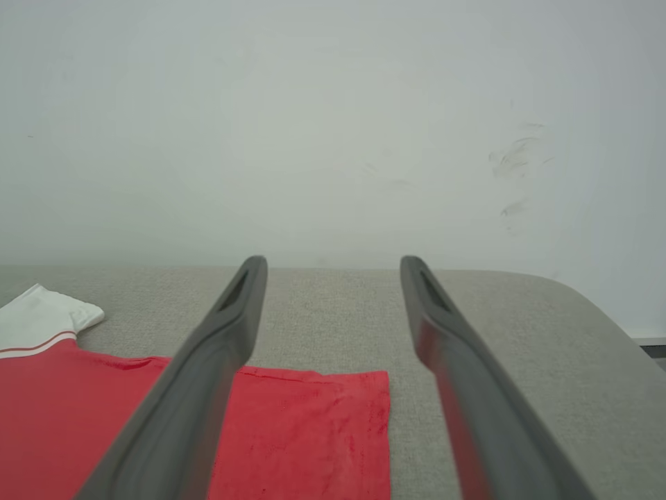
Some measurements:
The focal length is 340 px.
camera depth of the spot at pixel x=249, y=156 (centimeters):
58
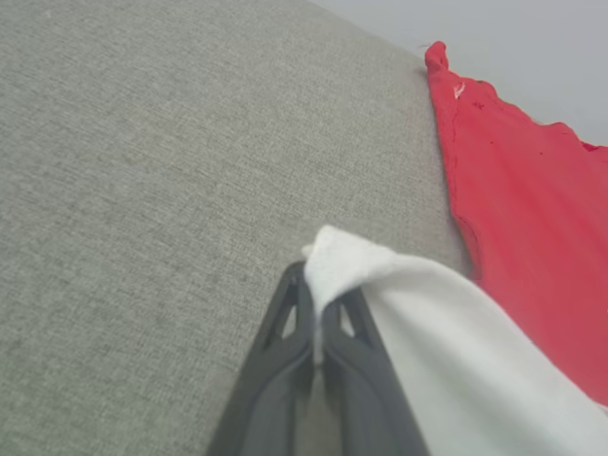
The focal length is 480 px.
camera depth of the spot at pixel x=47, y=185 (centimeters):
18
